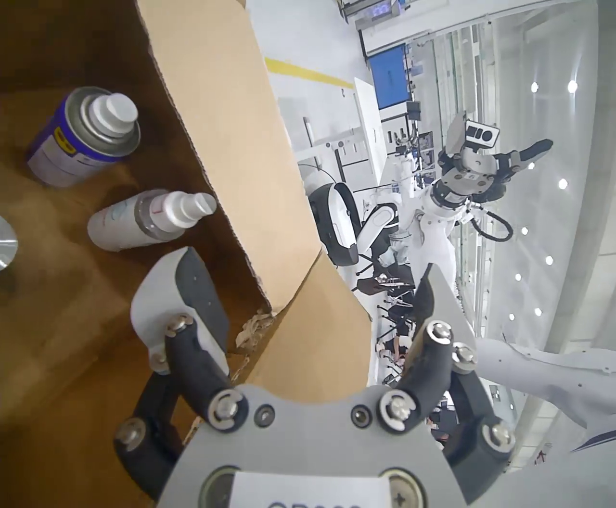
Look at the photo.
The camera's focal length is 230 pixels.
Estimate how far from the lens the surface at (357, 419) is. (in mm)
64
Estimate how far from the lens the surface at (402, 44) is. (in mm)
5261
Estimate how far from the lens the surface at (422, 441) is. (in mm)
61
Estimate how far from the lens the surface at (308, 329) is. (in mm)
205
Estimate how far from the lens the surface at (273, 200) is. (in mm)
195
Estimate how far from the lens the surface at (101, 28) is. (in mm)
135
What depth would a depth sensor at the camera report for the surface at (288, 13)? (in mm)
2074
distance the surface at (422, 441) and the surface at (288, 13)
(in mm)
3123
